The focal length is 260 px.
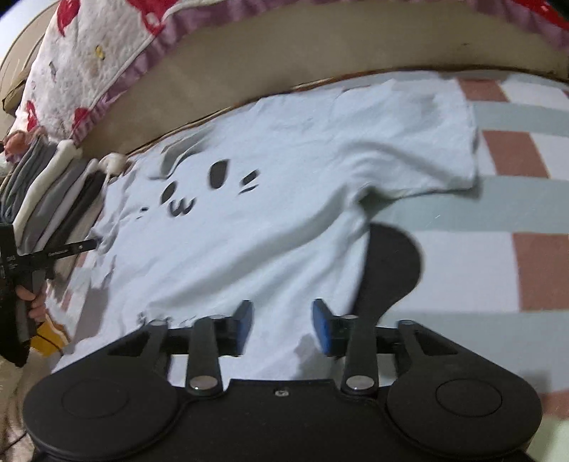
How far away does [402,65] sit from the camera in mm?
321

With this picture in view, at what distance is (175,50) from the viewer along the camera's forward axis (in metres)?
0.38

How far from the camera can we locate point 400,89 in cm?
29.9

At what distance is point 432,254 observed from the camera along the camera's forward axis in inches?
7.32

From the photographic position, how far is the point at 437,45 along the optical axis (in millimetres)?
262

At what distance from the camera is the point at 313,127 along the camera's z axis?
12.26 inches

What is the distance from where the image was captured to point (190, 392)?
0.175 ft

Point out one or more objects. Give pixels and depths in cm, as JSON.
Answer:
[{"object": "checked blanket", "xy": [463, 270], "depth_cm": 16.8}]

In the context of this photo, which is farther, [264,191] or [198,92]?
[198,92]

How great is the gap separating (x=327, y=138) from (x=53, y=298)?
79.6cm

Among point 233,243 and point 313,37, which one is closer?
point 233,243

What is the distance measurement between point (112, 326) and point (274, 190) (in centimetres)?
29.9

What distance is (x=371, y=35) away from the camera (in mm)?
291

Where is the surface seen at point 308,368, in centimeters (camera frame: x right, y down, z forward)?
(2.0, 8.6, 17.5)

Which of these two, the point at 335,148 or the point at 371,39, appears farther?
the point at 371,39

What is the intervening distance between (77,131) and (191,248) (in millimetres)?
774

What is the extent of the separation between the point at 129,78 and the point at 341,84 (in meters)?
0.47

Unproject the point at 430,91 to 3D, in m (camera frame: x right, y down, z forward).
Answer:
(0.202, -0.210, 0.272)
